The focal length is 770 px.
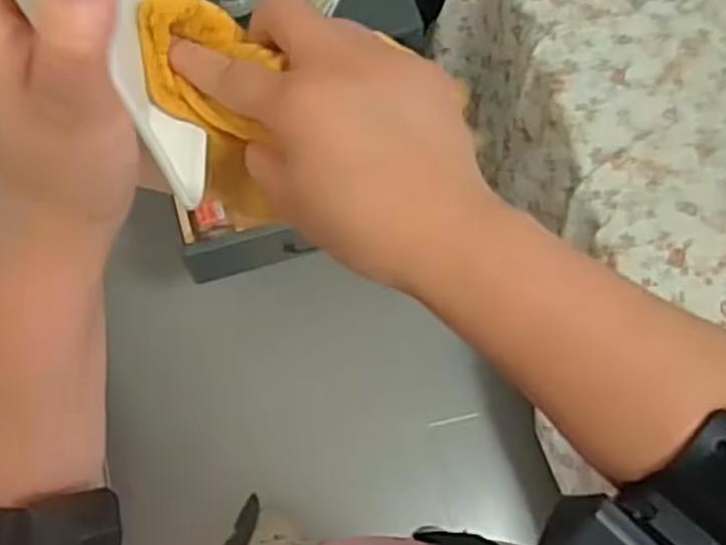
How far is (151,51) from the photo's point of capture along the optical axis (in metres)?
0.33

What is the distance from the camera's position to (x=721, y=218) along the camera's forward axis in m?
1.04

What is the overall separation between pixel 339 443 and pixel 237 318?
287 millimetres

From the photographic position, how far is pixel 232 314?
1389 millimetres

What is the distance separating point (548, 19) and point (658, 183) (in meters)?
0.28

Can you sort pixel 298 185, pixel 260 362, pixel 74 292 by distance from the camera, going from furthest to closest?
pixel 260 362 → pixel 298 185 → pixel 74 292

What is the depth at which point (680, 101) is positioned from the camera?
1.08 metres

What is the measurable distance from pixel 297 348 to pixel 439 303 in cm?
109.6

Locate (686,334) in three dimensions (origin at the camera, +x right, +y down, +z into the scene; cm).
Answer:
(12.2, 2.3, 30.9)

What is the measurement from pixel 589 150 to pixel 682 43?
0.21 metres

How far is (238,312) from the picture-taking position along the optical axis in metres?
1.39

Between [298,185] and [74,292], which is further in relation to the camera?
[298,185]

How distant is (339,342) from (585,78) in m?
0.59

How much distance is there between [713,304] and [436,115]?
31.99 inches

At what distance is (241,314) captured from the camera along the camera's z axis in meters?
1.39

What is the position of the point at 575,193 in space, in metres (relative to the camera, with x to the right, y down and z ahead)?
(0.278, -0.106, 1.056)

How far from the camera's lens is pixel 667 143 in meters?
1.06

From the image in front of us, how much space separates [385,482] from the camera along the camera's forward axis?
1.36 metres

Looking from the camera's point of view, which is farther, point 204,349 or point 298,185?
point 204,349

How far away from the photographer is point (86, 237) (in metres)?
0.27

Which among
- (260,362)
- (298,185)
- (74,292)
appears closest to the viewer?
(74,292)

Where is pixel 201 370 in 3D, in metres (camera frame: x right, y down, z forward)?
(-0.299, 0.177, 1.402)
